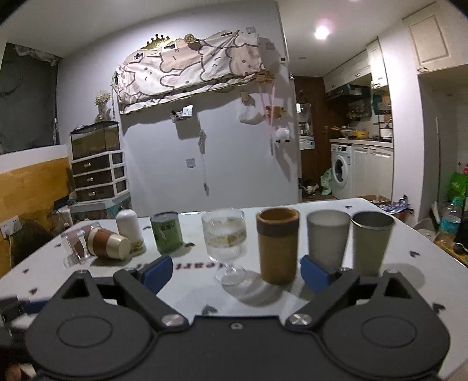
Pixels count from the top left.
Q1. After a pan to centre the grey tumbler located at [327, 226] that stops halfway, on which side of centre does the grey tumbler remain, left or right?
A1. right

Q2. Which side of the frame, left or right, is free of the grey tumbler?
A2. left

